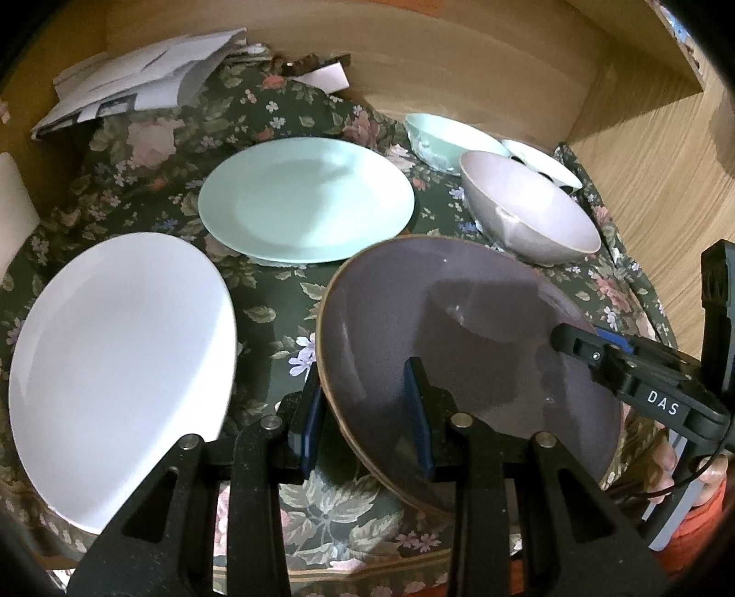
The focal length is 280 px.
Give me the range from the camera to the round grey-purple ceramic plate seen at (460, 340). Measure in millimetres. About 156 mm from the camera.
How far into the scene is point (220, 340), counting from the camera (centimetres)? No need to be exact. 12 cm, roughly.
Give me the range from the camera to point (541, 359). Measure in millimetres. Point (541, 359) sits about 157 mm away.
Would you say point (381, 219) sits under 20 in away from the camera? yep
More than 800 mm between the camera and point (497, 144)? nope
